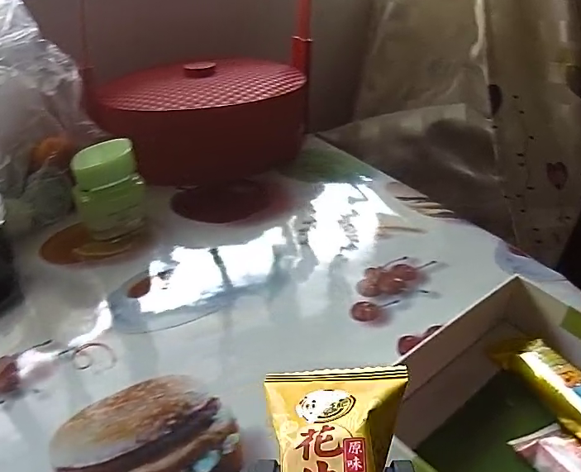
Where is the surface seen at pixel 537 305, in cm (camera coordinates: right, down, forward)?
(14.6, 3.6, 27.3)

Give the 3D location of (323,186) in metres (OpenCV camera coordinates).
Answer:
(0.029, -0.045, 0.453)

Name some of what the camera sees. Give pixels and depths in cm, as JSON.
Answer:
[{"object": "gold peanut-candy packet", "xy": [333, 455], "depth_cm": 10.6}, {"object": "curtain", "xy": [498, 0], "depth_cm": 61.2}, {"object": "fruit-print table", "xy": [184, 289], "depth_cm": 32.3}, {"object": "green jar", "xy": [106, 182], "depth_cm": 36.2}, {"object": "open white-and-green box", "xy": [465, 331], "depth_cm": 25.9}]

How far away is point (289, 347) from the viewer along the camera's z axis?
0.28 metres

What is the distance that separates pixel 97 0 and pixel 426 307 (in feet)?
1.62

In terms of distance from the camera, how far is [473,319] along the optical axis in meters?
0.26

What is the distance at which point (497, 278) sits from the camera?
334mm

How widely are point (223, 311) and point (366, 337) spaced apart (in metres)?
0.09

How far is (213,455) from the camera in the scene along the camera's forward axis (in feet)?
0.71

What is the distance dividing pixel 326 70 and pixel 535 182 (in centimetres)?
35.0

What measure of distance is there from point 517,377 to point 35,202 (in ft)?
1.26

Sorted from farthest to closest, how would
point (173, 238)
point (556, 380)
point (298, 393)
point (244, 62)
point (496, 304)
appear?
point (244, 62)
point (173, 238)
point (496, 304)
point (556, 380)
point (298, 393)

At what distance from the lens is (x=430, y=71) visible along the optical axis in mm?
757

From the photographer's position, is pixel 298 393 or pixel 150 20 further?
pixel 150 20

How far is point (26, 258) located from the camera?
0.36 meters

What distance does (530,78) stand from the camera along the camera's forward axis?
0.64 meters

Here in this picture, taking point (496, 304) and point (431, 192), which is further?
point (431, 192)

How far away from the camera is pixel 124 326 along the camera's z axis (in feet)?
0.96
